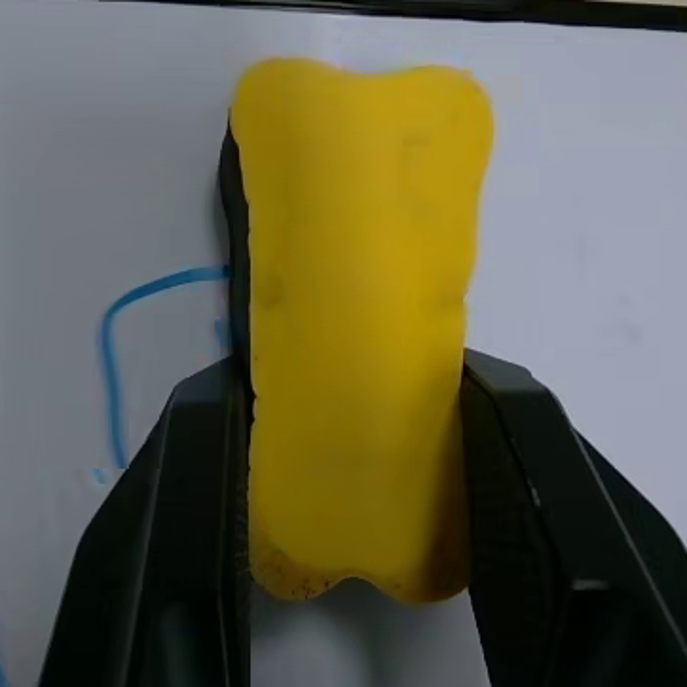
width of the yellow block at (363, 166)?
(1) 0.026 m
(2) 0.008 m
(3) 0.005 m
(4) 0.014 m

(1) 0.026 m

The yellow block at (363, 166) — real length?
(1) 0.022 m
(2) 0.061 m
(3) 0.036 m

(2) 0.061 m

